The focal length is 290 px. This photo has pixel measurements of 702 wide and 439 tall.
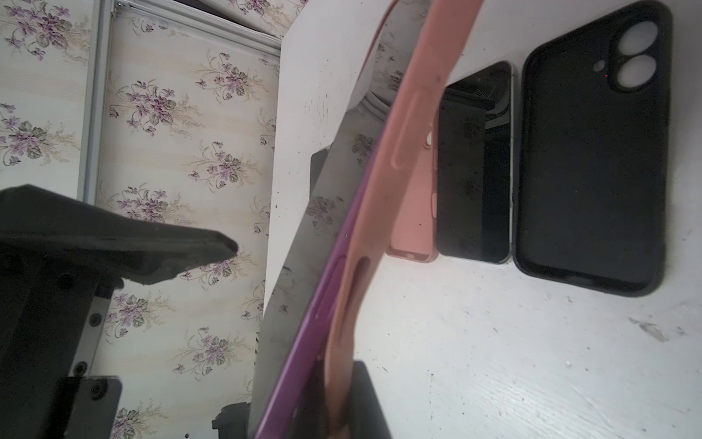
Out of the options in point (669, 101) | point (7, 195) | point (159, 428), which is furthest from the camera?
point (159, 428)

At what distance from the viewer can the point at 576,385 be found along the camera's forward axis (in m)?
0.193

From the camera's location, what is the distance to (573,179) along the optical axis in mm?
195

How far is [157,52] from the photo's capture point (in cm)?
66.6

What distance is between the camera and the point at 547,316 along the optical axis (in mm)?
208

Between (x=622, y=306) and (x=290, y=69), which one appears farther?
(x=290, y=69)

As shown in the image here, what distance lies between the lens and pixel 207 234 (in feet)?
0.340

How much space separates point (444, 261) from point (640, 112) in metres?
0.163

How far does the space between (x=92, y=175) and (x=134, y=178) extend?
0.078m

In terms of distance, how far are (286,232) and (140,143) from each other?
0.401 meters

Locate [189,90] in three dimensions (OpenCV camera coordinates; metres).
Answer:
(-0.404, -0.303, 0.705)

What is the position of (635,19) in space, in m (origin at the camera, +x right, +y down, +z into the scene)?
(0.161, -0.107, 0.173)

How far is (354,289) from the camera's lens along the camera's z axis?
0.078m

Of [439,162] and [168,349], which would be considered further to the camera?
[168,349]

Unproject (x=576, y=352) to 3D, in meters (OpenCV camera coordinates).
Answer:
(0.139, 0.076, 0.194)

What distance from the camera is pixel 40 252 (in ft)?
0.354

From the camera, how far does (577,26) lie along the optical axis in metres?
0.199

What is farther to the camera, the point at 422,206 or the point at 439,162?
the point at 422,206

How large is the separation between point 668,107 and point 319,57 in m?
0.503

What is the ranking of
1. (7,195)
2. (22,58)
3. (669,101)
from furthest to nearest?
(22,58)
(669,101)
(7,195)

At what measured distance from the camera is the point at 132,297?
657 mm

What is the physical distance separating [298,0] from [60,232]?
0.715 metres

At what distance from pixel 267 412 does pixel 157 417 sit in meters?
0.842
